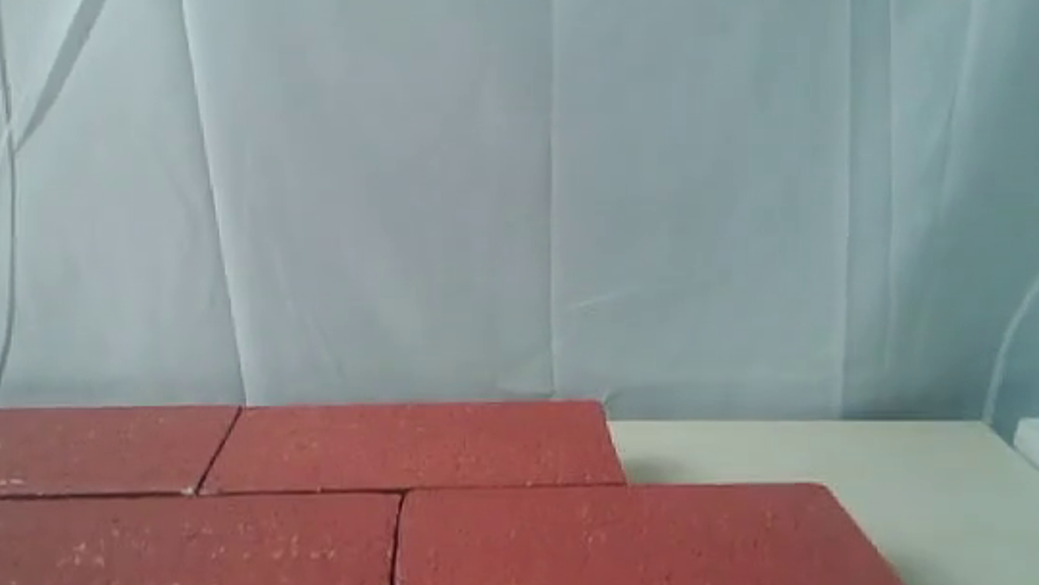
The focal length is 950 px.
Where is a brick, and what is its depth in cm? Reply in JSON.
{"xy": [516, 443], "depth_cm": 57.2}
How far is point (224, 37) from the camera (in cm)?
63.2
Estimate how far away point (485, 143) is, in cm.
65.1
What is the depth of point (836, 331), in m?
0.70
